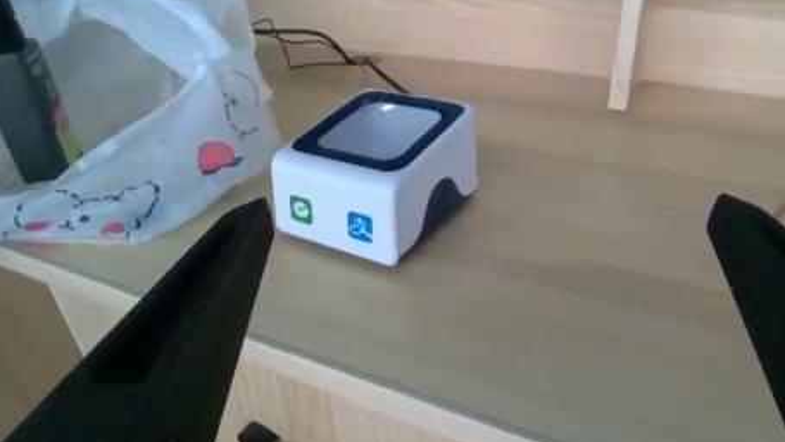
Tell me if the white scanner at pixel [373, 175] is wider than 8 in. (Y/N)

N

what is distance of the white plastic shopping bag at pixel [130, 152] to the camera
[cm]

It's roughly 38.9 cm from the lens.

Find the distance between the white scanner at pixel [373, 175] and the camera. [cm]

Somewhere near 32.3 cm.

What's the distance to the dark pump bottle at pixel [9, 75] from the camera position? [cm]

It's 41.2 cm away.

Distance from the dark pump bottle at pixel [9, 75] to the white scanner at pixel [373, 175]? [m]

It comes to 0.307 m.

